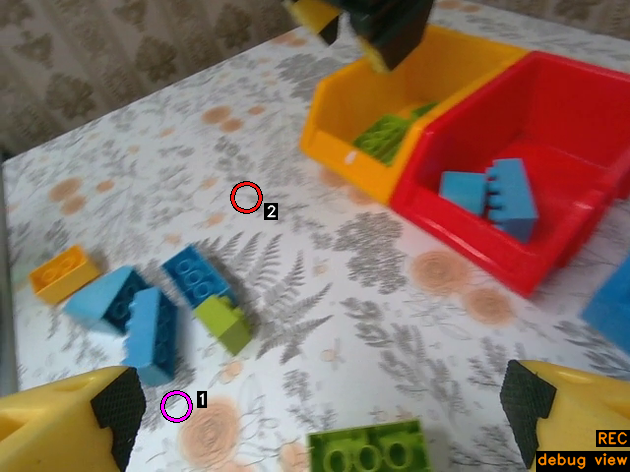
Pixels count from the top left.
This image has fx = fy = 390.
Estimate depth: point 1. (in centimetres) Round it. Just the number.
26
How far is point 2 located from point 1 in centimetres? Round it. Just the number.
20
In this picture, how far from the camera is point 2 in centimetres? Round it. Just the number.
39
